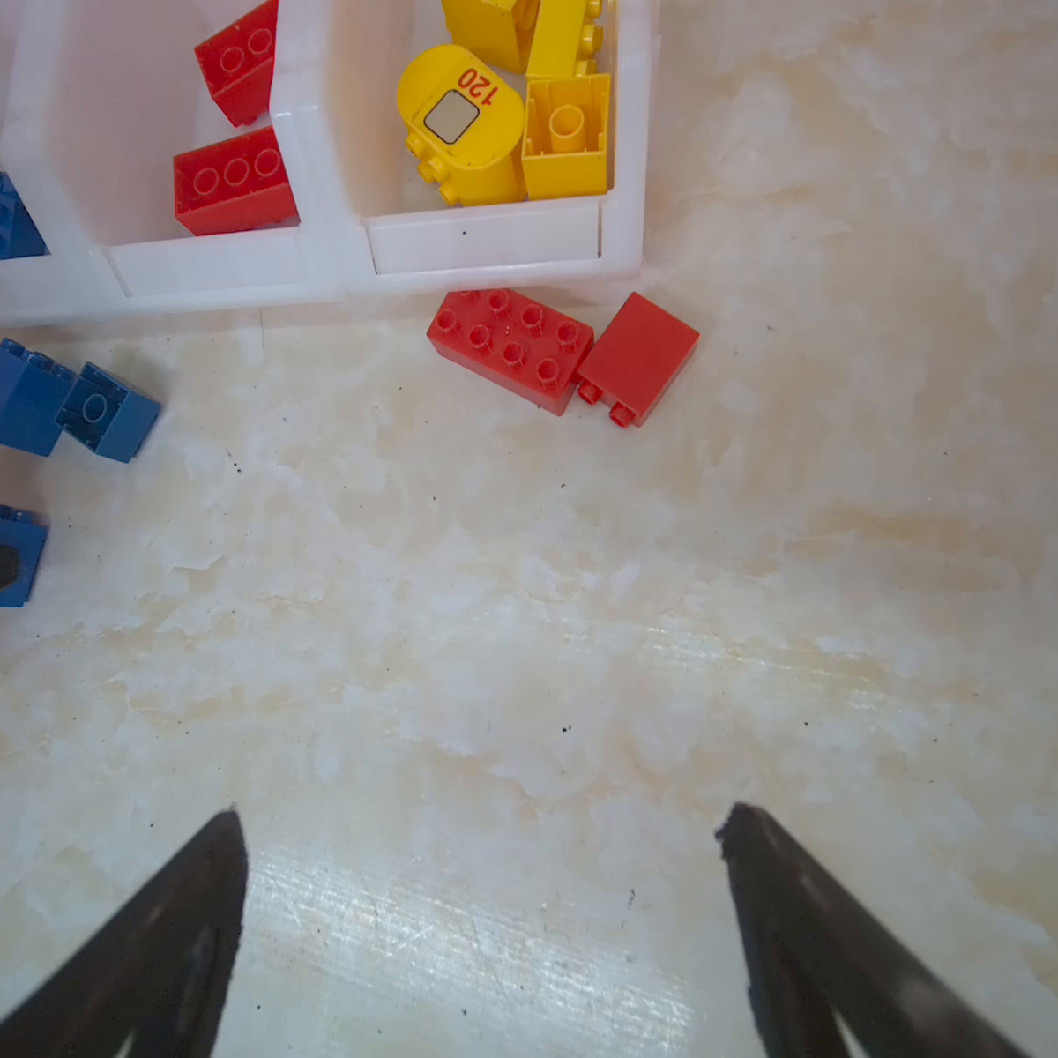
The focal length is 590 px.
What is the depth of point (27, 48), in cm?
24.3
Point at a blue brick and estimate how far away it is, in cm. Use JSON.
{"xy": [10, 398], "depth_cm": 27.8}
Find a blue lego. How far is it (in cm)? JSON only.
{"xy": [109, 416], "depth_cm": 27.9}
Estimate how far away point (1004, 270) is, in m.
0.227
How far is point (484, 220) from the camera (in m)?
0.227
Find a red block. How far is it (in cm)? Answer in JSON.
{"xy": [520, 343], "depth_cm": 24.1}
